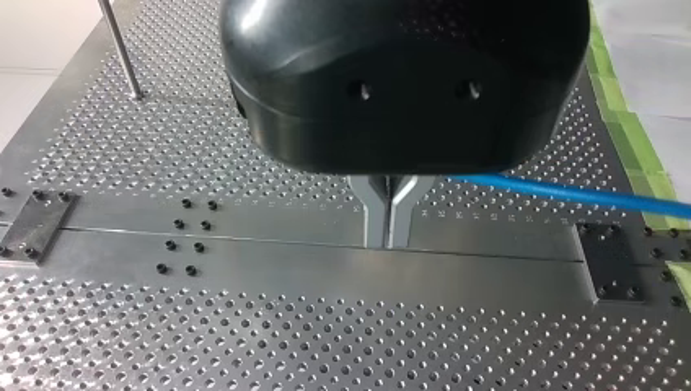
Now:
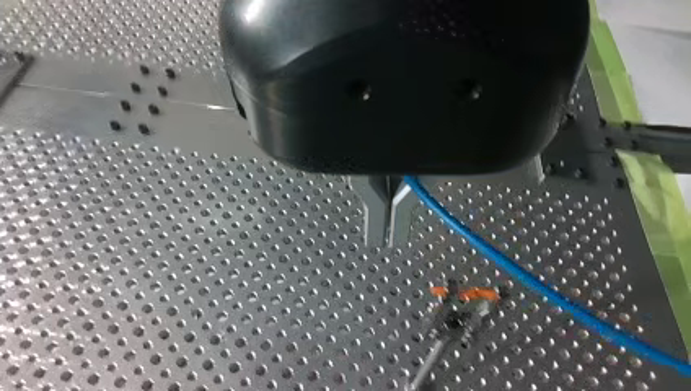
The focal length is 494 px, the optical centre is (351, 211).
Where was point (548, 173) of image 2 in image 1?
[601, 296]
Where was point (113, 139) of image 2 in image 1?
[161, 284]
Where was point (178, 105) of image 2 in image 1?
[222, 239]
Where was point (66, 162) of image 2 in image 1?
[115, 313]
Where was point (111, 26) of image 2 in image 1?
[150, 156]
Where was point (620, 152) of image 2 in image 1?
[670, 264]
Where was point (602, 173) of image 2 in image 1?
[655, 290]
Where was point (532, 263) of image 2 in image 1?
out of view
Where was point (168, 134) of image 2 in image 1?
[214, 275]
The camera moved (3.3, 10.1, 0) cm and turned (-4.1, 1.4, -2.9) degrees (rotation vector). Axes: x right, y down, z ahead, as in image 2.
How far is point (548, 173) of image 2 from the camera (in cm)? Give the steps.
Same point in image 1: (601, 296)
Lens distortion: small
Corrected for the turn = (601, 296) rotated by (4.1, -1.4, 2.9) degrees = (580, 271)
Shift in y = 271 - 173 = 98 px
Pixels from centre = 271 - 211 = 60 px
Depth = (focal length * move down - pixels from centre * move ahead) / shift = (494 * 10.1 - 60 * 0) / 98 = (4989.4 - 0) / 98 = 4989.4 / 98 = 50.9 cm
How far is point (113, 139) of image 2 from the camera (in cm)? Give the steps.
Same point in image 1: (161, 284)
Lens distortion: small
Corrected for the turn = (161, 284) rotated by (4.1, -1.4, 2.9) degrees = (146, 239)
Shift in y = 239 - 139 = 100 px
Pixels from centre = 239 - 211 = 28 px
Depth = (focal length * move down - pixels from centre * move ahead) / shift = (494 * 10.1 - 28 * 0) / 100 = (4989.4 - 0) / 100 = 4989.4 / 100 = 49.9 cm
